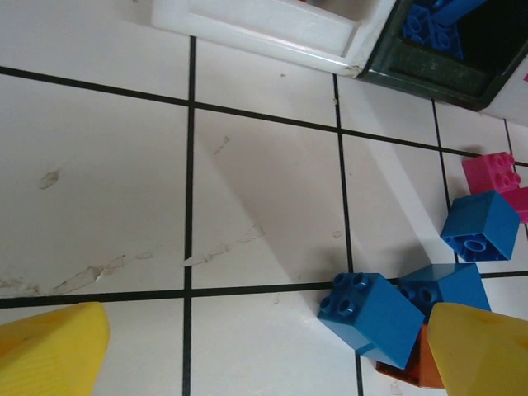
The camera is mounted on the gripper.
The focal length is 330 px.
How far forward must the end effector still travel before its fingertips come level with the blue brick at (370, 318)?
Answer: 5.0 cm
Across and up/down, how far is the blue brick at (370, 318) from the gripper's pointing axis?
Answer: right: 5.2 cm and down: 5.2 cm
